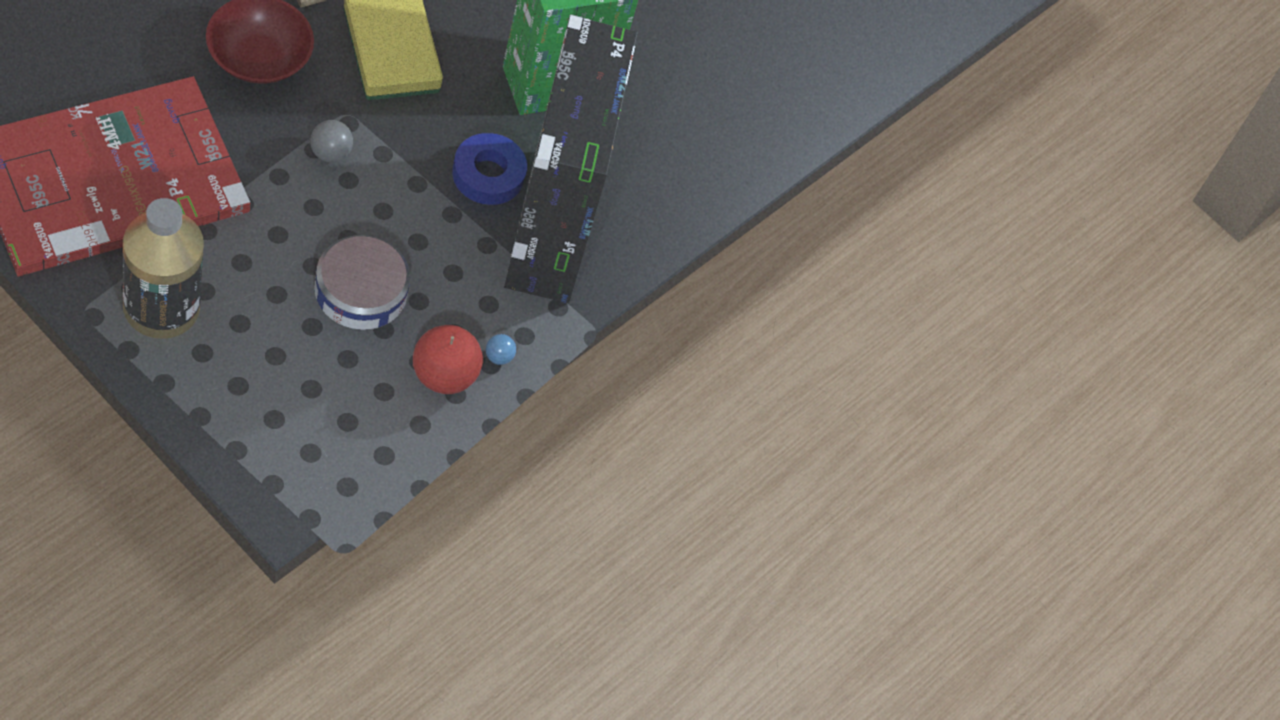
[request] Who's farther from the camera here, point (1003, 437) or the box @ (571, 158)? Return JSON.
[reply] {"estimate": "point (1003, 437)"}
[request] Between the box @ (571, 158) and the can @ (362, 282), what's the distance, in meters? Return JSON.
[reply] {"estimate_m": 0.24}
[request] which one closer to camera, point (312, 626) or the book @ (110, 173)? Return JSON.
[reply] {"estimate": "book @ (110, 173)"}
[request] From where the camera is, is point (366, 64) the more distant one compared to point (1264, 617)? Return JSON.
[reply] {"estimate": false}
[request] Give me the range from the camera to the can @ (362, 282). Give it in meters. Return JSON.
[reply] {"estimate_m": 2.29}
